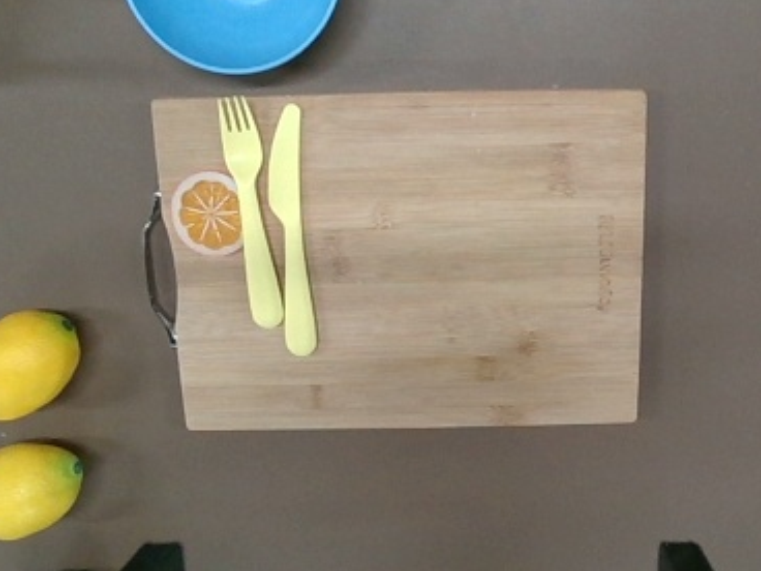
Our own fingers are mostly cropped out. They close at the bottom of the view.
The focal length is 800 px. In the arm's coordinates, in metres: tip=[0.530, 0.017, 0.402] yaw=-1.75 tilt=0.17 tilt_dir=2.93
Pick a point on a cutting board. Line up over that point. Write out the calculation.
Cutting board: at (474, 218)
Going straight down, the gripper lands at: (461, 200)
Gap right in the image ≈ 0.009 m
Gap up in the image ≈ -0.012 m
Image right, in the arm's axes = (cos(yaw), sin(yaw)) = (cos(-1.75), sin(-1.75)) = (-0.178, -0.984)
Image up, in the arm's axes = (-sin(yaw), cos(yaw)) = (0.984, -0.178)
Move = gap right × image right + gap up × image up = 0.009 × (-0.178, -0.984) + (-0.012) × (0.984, -0.178) = (-0.013, -0.007) m
Goal = tip + move = (0.530, 0.017) + (-0.013, -0.007) = (0.517, 0.010) m
Length of the move = √((-0.013)² + (-0.007)²) = 0.015 m
Lined up already (within 0.02 m)? 0.015 < 0.02, so yes
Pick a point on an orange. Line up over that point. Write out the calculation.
Orange: at (203, 216)
Going straight down, the gripper lands at: (461, 200)
Gap right in the image ≈ -0.174 m
Gap up in the image ≈ -0.006 m
Image right, in the arm's axes = (cos(yaw), sin(yaw)) = (cos(-1.75), sin(-1.75)) = (-0.178, -0.984)
Image up, in the arm's axes = (-sin(yaw), cos(yaw)) = (0.984, -0.178)
Move = gap right × image right + gap up × image up = -0.174 × (-0.178, -0.984) + (-0.006) × (0.984, -0.178) = (0.025, 0.172) m
Goal = tip + move = (0.530, 0.017) + (0.025, 0.172) = (0.555, 0.189) m
Length of the move = √(0.025² + 0.172²) = 0.174 m
Lined up already (within 0.02 m)? 0.174 ≥ 0.02, so no
